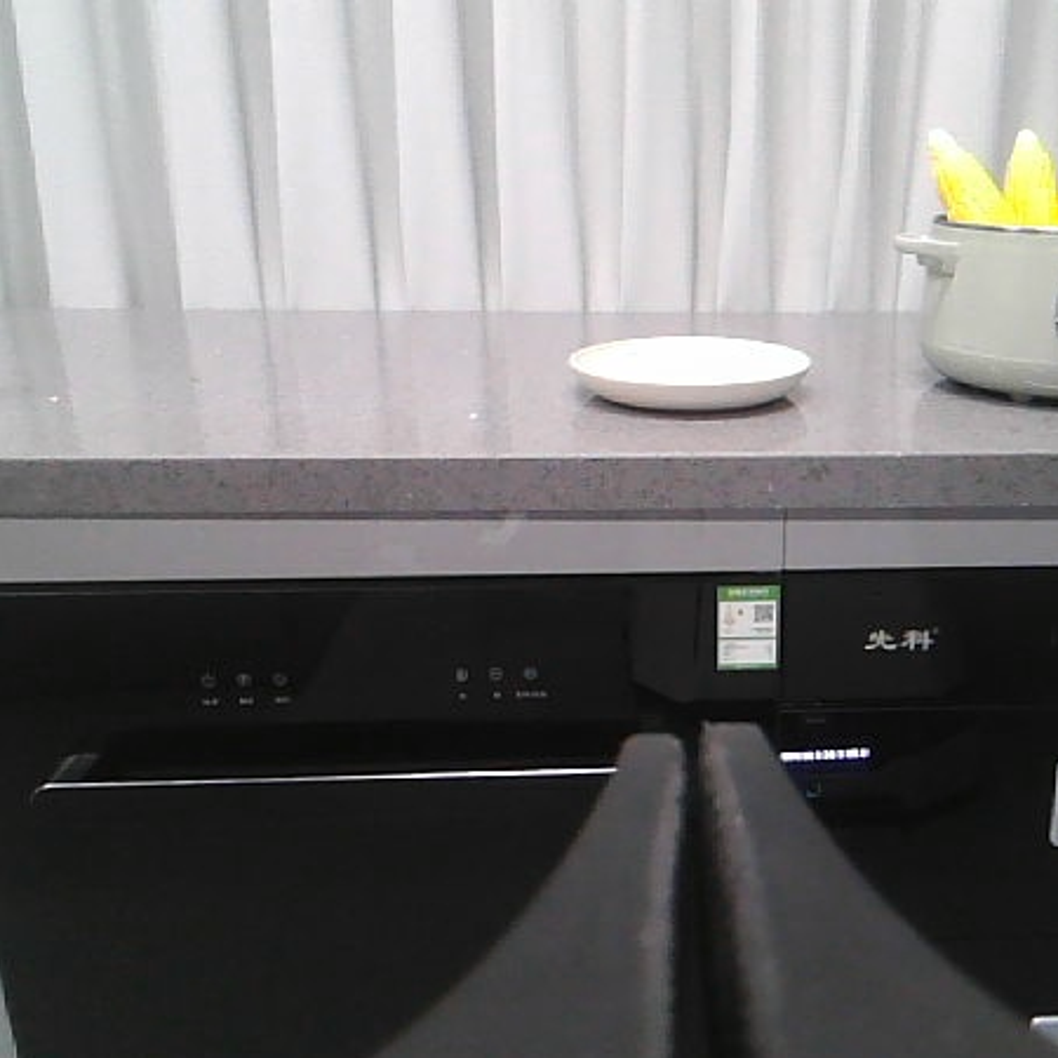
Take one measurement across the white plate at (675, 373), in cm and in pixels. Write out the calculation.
Physical span ≈ 17.6 cm
Edges: (577, 373), (805, 373)
Span in the image = 805 - 577 = 228 px
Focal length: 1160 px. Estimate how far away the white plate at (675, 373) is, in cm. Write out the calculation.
Depth = focal length · physical span / span in the image = 1160 · 17.6 / 228 = 89.5 cm
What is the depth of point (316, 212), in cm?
133.5
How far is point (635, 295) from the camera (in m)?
1.378
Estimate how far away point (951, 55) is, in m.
1.301
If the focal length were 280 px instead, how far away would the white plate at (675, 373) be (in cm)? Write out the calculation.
Depth = focal length · physical span / span in the image = 280 · 17.6 / 228 = 21.6 cm
